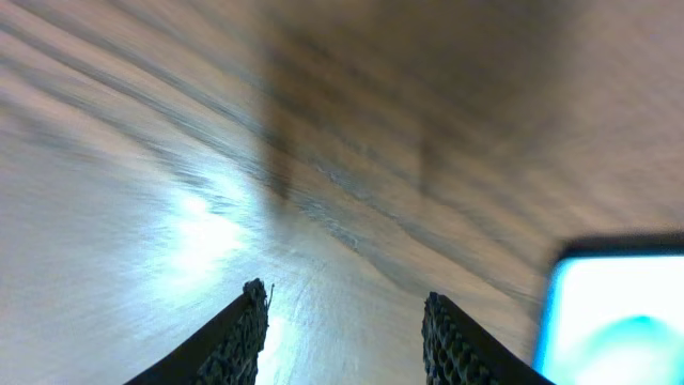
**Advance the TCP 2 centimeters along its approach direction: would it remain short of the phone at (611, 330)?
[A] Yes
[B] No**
A

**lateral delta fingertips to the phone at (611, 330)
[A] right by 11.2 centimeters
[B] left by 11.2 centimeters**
A

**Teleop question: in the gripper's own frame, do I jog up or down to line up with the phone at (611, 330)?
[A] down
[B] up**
A

